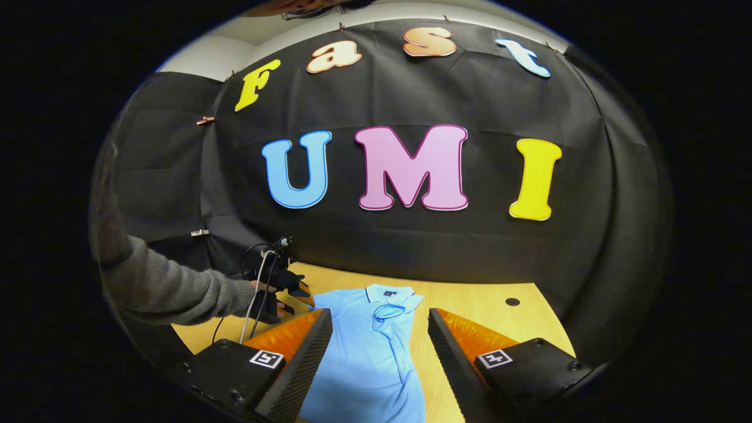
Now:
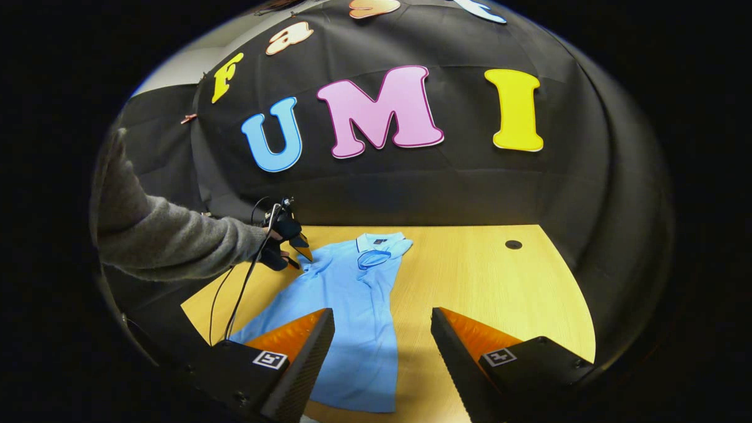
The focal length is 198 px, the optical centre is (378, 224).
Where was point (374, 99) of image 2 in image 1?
[412, 155]
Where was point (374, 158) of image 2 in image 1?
[399, 214]
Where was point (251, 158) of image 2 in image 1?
[266, 186]
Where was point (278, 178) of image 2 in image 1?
[292, 214]
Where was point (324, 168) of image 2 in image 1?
[345, 215]
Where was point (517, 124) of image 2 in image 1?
[533, 195]
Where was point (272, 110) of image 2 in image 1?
[302, 140]
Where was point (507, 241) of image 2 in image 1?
[507, 298]
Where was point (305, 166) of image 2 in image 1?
[325, 209]
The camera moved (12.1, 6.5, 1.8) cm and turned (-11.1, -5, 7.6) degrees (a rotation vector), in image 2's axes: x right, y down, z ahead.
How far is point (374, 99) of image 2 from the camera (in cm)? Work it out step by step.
In image 1: (412, 155)
Lens distortion: too large to triangulate
Depth by eye ≈ 47.6 cm
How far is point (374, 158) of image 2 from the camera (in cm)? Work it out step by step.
In image 1: (399, 214)
Lens distortion: too large to triangulate
Depth by eye ≈ 60.1 cm
